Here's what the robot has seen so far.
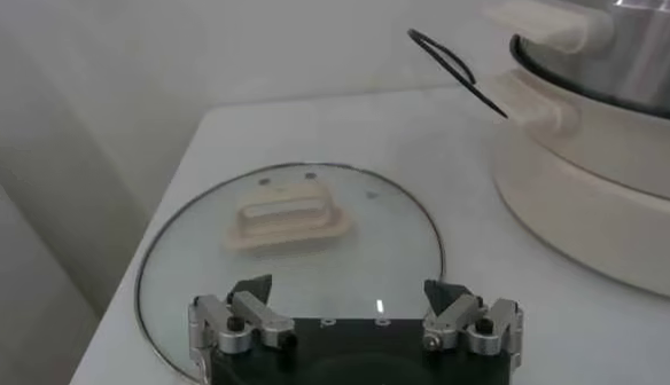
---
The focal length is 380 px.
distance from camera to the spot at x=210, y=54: 57.5 centimetres
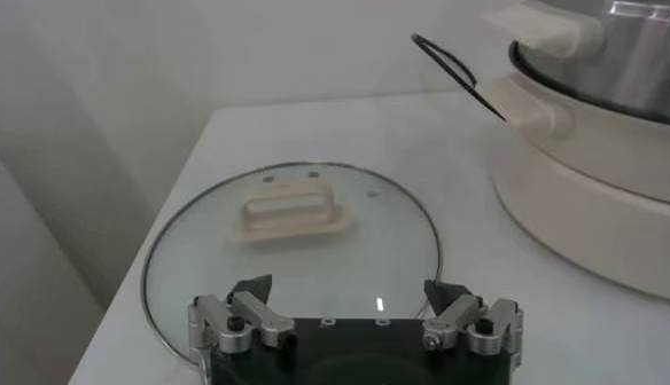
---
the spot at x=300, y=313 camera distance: 31.4 centimetres
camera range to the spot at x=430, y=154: 49.2 centimetres
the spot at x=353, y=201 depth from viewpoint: 41.9 centimetres
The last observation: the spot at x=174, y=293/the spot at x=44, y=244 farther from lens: The spot at x=44, y=244
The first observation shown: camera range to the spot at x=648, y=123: 24.4 centimetres
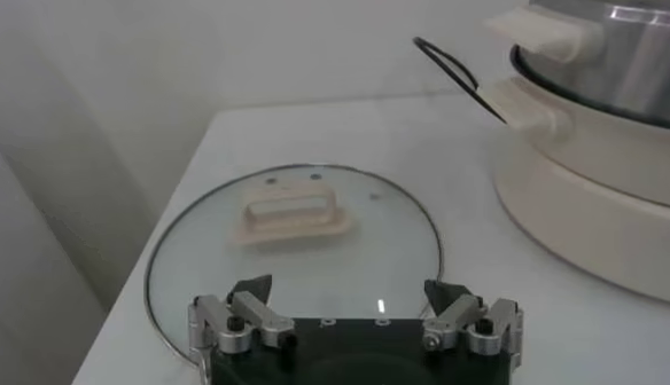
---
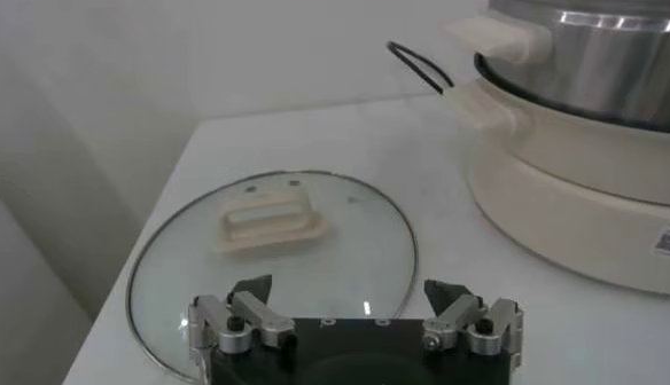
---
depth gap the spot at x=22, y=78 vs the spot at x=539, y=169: 27.1 centimetres
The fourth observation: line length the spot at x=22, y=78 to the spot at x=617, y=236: 80.7 centimetres
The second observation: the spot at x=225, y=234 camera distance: 38.7 centimetres
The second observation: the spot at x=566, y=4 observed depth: 26.7 centimetres
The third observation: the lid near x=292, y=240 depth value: 38.0 centimetres
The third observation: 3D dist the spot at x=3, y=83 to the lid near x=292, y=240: 59.7 centimetres
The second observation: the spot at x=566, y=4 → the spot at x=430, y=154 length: 24.4 centimetres
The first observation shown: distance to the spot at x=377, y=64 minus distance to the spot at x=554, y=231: 26.5 centimetres
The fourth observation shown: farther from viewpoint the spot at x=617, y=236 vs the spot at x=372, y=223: The spot at x=372, y=223
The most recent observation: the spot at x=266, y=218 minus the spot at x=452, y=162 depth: -12.7 centimetres
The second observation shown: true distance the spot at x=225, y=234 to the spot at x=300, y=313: 12.6 centimetres
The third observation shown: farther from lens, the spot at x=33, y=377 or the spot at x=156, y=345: The spot at x=33, y=377
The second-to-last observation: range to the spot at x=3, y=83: 60.6 centimetres
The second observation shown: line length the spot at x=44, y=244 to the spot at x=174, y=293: 44.4 centimetres
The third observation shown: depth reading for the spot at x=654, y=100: 24.7 centimetres
